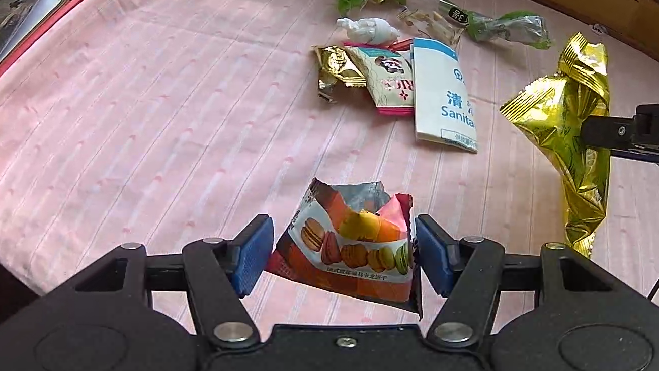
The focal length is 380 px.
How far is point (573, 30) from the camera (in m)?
0.48
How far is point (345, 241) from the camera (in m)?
0.12
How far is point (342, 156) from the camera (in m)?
0.29
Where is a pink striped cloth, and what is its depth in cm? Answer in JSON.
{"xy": [167, 113], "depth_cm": 29.9}
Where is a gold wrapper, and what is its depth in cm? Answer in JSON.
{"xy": [335, 68], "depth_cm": 32.1}
